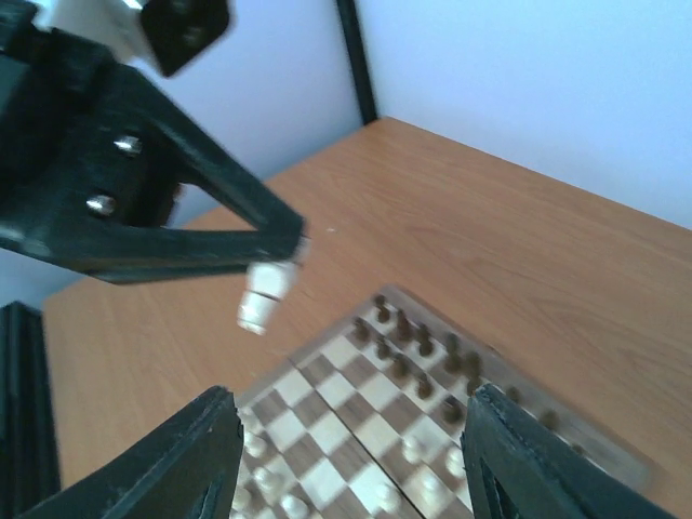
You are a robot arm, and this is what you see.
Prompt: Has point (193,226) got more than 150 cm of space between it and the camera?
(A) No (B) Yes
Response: (A)

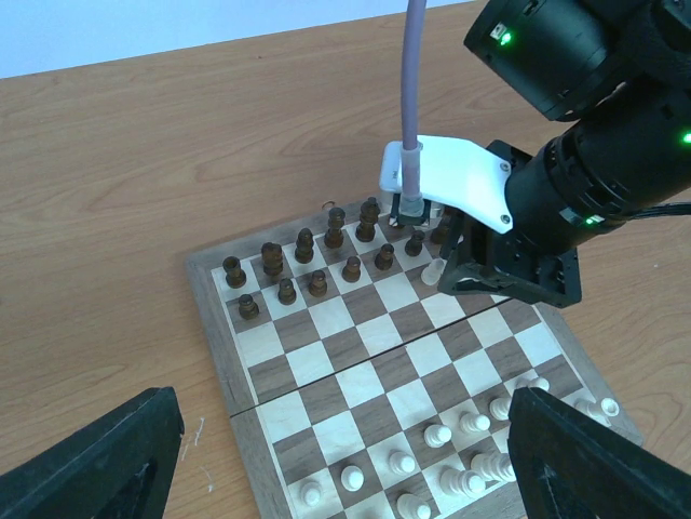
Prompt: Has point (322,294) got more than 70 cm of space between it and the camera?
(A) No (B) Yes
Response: (A)

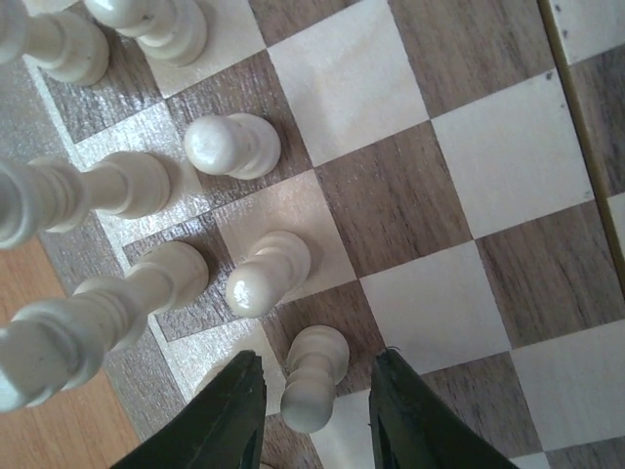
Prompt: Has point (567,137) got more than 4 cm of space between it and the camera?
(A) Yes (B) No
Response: (A)

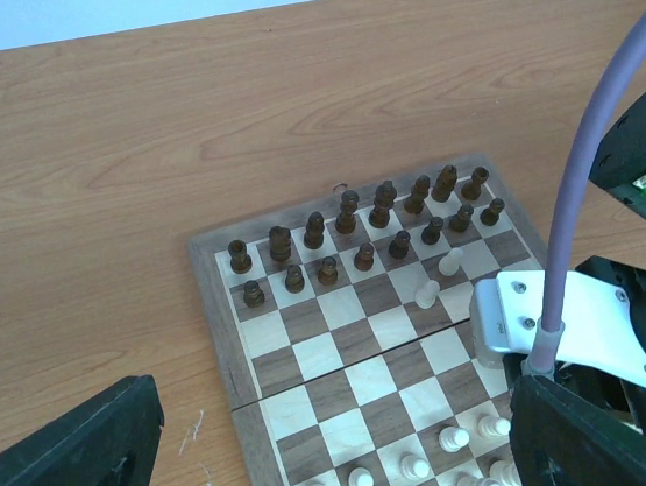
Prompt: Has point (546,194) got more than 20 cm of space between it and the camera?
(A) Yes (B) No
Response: (A)

